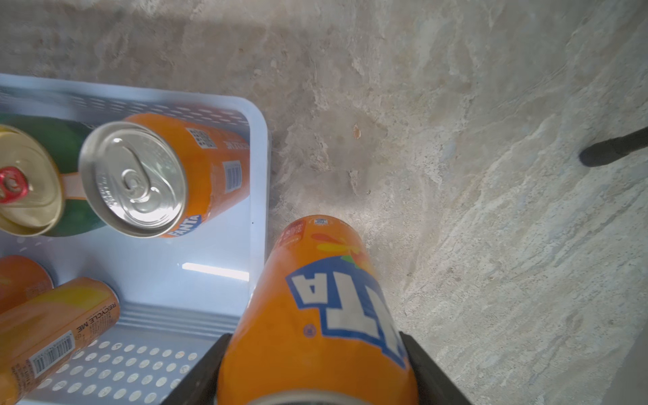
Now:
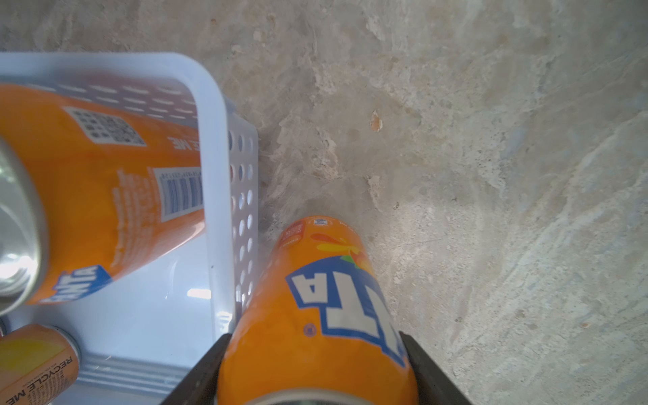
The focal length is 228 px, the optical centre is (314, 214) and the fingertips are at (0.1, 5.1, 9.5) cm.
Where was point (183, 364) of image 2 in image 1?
[207, 309]
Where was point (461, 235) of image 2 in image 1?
[412, 214]
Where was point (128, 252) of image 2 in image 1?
[211, 209]
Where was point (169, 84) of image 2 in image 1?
[231, 111]
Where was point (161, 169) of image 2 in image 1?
[225, 162]
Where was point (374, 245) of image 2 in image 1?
[352, 220]
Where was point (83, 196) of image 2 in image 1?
[200, 177]
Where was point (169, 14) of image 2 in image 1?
[206, 41]
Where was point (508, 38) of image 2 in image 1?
[445, 81]
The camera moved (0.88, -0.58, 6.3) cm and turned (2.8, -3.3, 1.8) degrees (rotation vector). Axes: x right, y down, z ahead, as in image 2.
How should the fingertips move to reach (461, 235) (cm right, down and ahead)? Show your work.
In image 1: (412, 214)
Lens distortion: small
Without the rotation = (412, 214) rotated by (-2.8, 3.3, -1.8) degrees = (428, 222)
Parallax in x = 428 − 461 = -33 px
Pixels from centre = 428 − 314 = 114 px
Depth = (focal length × move right − pixels from centre × move ahead) / parallax = (228 × 0.88 − 114 × 6.3) / (-33) = (200.64 − 718.2) / (-33) = -517.56 / (-33) = 15.7 cm
Right of the camera ≈ 10.2 cm
Down from the camera ≈ 1.3 cm
From the fingertips = (right, down, depth) − fingertips = (10.2, 1.3, 15.7) − (0.1, 5.1, 9.5) = (10.1, -3.8, 6.2) cm
Between the fingers? no
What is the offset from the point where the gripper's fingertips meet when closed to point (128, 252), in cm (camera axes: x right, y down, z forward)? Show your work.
In image 1: (211, 209)
Lens distortion: small
Without the rotation = (211, 209) rotated by (-2.8, 3.3, -1.8) degrees = (226, 223)
Parallax in x = 226 − 128 = 98 px
Pixels from centre = 226 − 314 = -88 px
Depth = (focal length × move right − pixels from centre × move ahead) / parallax = (228 × 0.88 − (-88) × 6.3) / 98 = (200.64 − (-554.4)) / 98 = 755.04 / 98 = 7.7 cm
Right of the camera = (x − centre x) × depth / focal length = (128 − 314) × 7.7 / 228 = -6.3 cm
Down from the camera = (y − centre y) × depth / focal length = (252 − 214) × 7.7 / 228 = 1.3 cm
From the fingertips = (right, down, depth) − fingertips = (-6.3, 1.3, 7.7) − (0.1, 5.1, 9.5) = (-6.4, -3.8, -1.8) cm
Between the fingers? no
